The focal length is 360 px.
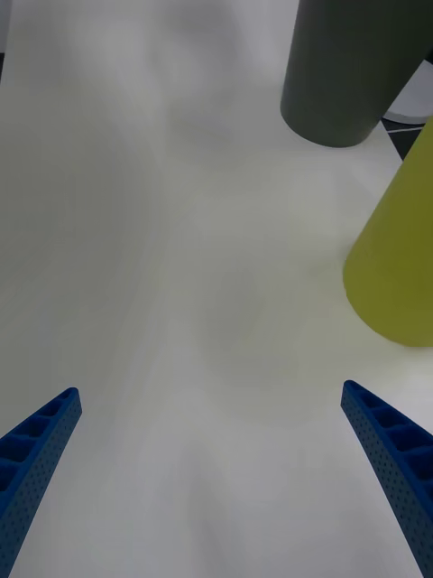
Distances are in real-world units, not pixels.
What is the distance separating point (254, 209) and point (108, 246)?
0.657 feet

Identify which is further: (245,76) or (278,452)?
(245,76)

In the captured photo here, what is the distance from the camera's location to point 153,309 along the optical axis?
40.1 centimetres

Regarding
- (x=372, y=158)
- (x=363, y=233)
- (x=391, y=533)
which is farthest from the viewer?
(x=372, y=158)

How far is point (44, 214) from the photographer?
443 millimetres

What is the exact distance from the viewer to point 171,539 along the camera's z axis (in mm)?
304

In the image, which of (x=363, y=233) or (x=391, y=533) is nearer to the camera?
(x=391, y=533)

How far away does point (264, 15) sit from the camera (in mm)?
724

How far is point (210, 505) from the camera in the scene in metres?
0.32

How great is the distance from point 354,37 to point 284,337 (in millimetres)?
358

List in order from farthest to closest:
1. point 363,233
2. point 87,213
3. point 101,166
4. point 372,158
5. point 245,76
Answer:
point 245,76
point 372,158
point 101,166
point 87,213
point 363,233

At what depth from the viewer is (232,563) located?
30.2cm

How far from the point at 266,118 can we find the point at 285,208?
0.19 metres

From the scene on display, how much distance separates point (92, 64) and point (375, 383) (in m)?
0.65

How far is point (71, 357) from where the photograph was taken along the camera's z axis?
36.5 centimetres

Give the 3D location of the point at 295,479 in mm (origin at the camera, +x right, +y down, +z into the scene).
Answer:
(79, 179, 337)

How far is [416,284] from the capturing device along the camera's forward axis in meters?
0.32

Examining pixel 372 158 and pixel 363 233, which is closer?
pixel 363 233

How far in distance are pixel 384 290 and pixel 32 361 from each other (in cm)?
36.8

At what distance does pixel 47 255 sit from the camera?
41.8cm

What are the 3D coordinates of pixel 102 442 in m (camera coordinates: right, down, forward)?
(-0.104, 0.142, 0.332)

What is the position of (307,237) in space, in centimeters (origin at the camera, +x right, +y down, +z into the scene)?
(12.5, -7.2, 47.1)

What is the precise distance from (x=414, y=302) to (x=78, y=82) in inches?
22.97
